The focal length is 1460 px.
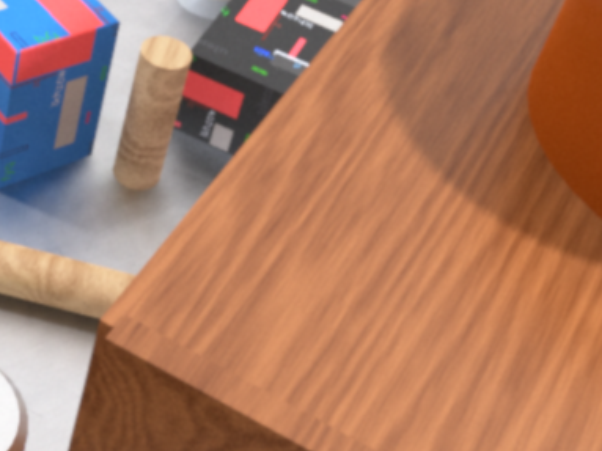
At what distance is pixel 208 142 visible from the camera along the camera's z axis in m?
0.821

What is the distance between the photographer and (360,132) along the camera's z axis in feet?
1.164

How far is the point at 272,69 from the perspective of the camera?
793 millimetres

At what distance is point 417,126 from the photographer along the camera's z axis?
36.2 cm

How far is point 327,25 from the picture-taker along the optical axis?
2.740ft

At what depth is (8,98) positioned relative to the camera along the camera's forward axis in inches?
27.92
